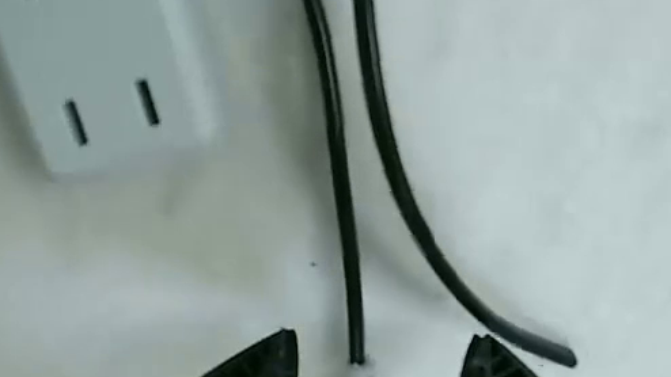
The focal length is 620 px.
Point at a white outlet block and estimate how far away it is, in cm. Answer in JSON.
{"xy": [98, 30], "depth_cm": 9.7}
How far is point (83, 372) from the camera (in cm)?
14.2
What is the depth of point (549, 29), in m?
0.117
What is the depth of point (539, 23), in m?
0.117
